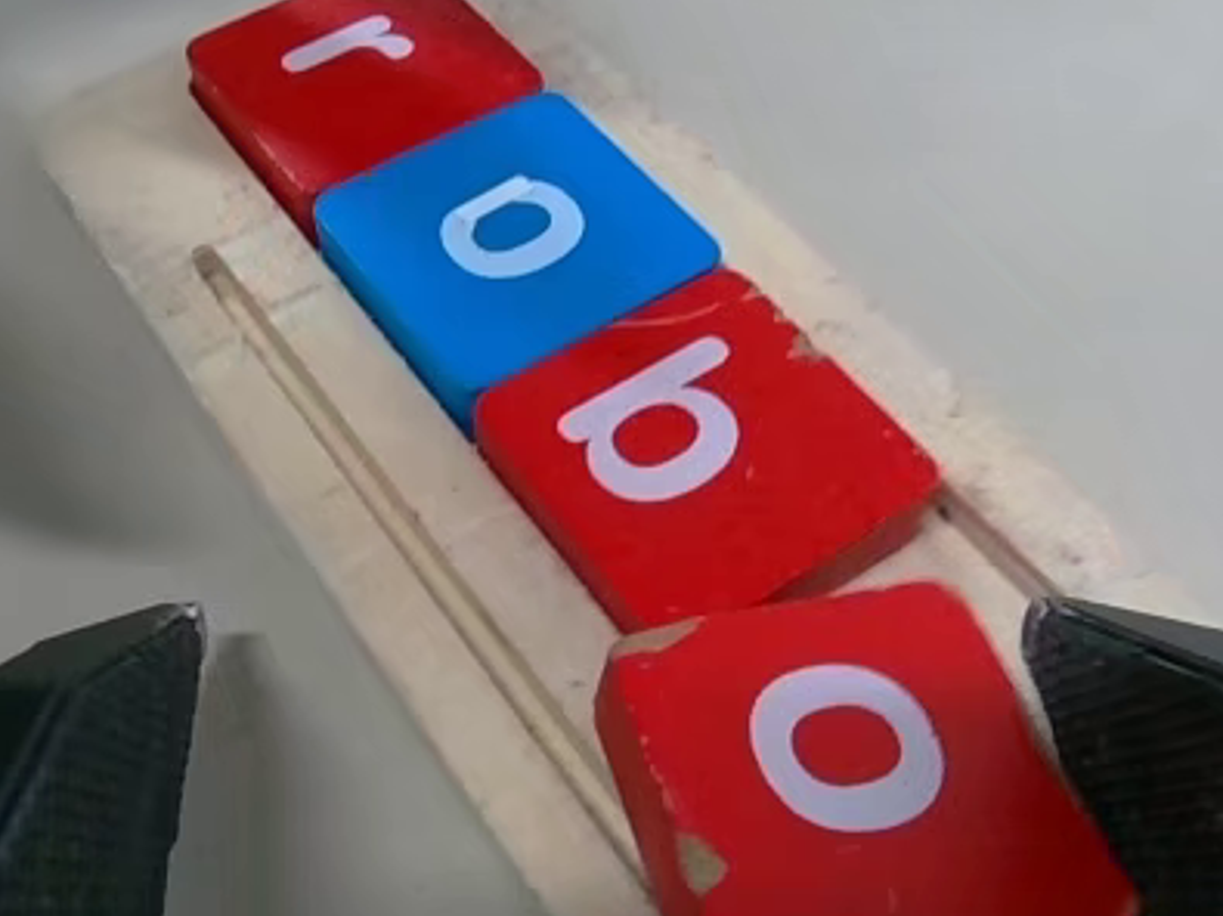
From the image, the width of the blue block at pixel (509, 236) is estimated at 0.031m.
